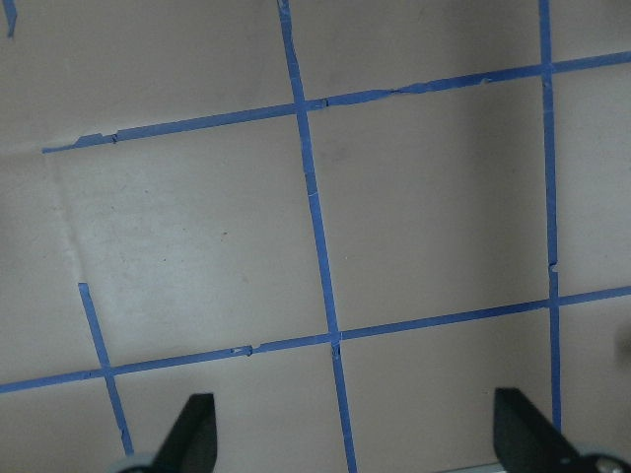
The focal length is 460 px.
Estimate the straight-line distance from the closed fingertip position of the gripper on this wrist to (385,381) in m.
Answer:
0.364

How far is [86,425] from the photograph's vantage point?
501 millimetres

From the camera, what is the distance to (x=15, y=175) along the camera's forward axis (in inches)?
17.19

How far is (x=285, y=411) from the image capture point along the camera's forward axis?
0.507 metres

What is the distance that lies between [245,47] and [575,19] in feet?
1.015

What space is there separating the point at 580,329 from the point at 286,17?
1.460 feet

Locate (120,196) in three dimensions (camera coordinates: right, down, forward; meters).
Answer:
(-0.196, -0.036, 0.446)

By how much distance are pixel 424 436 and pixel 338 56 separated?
421 millimetres

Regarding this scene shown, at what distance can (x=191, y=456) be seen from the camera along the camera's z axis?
11.8 cm

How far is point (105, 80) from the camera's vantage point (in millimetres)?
421

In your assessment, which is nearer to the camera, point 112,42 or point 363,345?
point 112,42

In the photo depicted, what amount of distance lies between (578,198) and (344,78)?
267mm

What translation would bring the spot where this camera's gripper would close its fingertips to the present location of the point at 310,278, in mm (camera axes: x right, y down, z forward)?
(-22, -13, 313)

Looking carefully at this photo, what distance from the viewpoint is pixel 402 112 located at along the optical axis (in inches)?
17.27

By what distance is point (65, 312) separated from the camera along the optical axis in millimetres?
470

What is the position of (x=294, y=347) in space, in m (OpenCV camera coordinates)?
(-0.029, 0.122, 0.490)

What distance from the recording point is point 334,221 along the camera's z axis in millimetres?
460

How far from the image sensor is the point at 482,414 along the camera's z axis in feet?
1.699

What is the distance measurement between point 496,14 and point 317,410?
443 mm

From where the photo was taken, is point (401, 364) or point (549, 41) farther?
point (401, 364)

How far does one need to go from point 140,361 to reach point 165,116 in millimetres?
257

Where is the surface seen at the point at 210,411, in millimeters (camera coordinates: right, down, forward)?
(-33, 54, 137)

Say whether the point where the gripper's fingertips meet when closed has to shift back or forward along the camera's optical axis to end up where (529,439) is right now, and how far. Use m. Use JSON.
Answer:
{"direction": "back", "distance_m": 0.038}

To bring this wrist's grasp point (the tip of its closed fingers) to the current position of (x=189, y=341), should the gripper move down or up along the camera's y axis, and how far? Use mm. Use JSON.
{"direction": "down", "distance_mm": 55}
